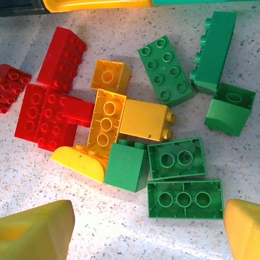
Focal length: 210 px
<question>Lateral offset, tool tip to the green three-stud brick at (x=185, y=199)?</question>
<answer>Right by 0.034 m.</answer>
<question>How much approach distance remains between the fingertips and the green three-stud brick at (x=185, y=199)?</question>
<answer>0.072 m.</answer>
